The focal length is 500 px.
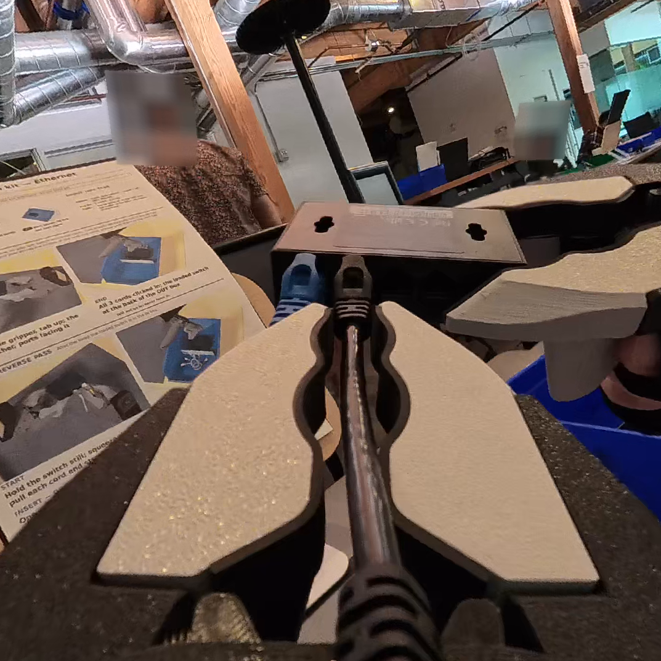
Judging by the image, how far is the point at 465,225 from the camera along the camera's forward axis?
6.94 inches

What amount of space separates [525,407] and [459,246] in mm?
86

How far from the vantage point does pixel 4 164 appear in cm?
374.3

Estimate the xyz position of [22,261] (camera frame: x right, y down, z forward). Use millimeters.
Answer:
(-293, -66, 497)

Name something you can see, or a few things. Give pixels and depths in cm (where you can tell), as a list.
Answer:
- instruction board (31, 325): 46.1 cm
- black ethernet cord (364, 440)
- black pole stand (307, 69)

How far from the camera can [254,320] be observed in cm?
54.6

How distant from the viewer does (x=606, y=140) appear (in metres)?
4.230

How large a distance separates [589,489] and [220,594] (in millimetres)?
56

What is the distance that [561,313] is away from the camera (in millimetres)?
142

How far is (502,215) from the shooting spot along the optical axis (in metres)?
0.183

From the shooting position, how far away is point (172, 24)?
346.5 cm

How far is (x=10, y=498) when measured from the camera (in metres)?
0.398

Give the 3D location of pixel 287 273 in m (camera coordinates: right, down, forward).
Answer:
(-0.012, -0.018, 0.158)
